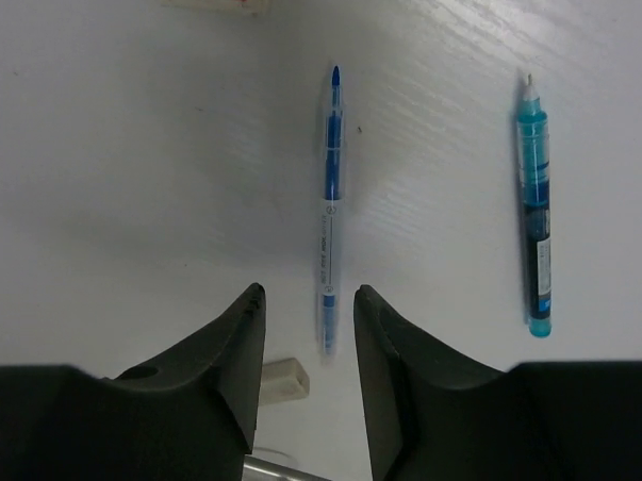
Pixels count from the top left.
### Would you say the small tan block near (x=283, y=381) is left or right of the gripper?
Left

### Along the gripper's axis, how far is the teal pen near (x=535, y=226) ahead of the jaws?
Approx. 23 millimetres

### Do I correct left or right to get aligned with the teal pen near (x=535, y=226)?
Right

### Tell the distance of the fingers tips to the blue pen near (x=330, y=204).
Approx. 34 millimetres

